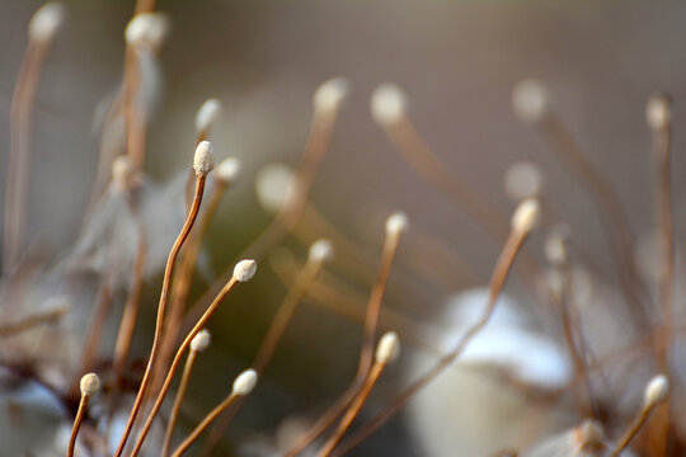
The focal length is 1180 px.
[request] How much is the distance from the dried plant stem @ (x=605, y=210) to the white seed head @ (x=273, y=185)?
[reply] The dried plant stem @ (x=605, y=210) and the white seed head @ (x=273, y=185) sit about 0.081 m from each other.
[request] I want the one farther from the camera, the dried plant stem @ (x=605, y=210) or the white seed head @ (x=273, y=185).
[reply] When the dried plant stem @ (x=605, y=210) and the white seed head @ (x=273, y=185) are compared by camera distance, the farther is the dried plant stem.
